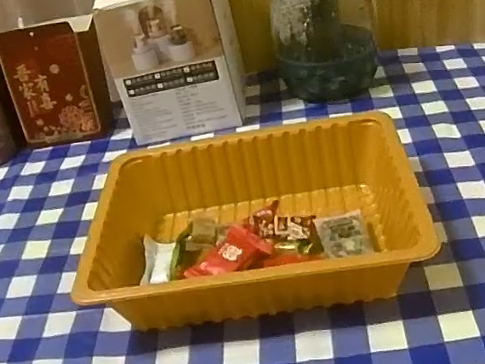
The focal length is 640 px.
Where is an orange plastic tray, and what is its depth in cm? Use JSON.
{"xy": [329, 166], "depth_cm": 60.8}
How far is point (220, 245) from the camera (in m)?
0.537
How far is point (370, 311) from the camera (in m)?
0.489
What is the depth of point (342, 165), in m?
0.607
